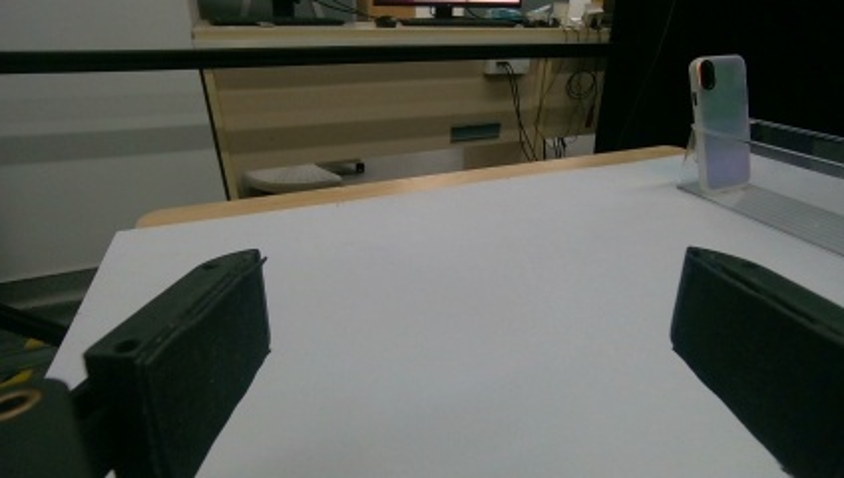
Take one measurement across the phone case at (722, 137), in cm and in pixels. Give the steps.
True span ≈ 14.8 cm
Endpoints: (716, 55), (726, 188)
Span in the image = √((726 − 716)² + (188 − 55)²) = 133 px
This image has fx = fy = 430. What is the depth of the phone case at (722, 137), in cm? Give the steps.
Depth = focal length × true span ÷ span in the image = 430 × 14.8 ÷ 133 = 47.8 cm
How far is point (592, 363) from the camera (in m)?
0.249
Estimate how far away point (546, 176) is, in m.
0.534
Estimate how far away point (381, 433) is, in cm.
20.7
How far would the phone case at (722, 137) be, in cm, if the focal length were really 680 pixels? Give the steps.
Depth = focal length × true span ÷ span in the image = 680 × 14.8 ÷ 133 = 75.7 cm
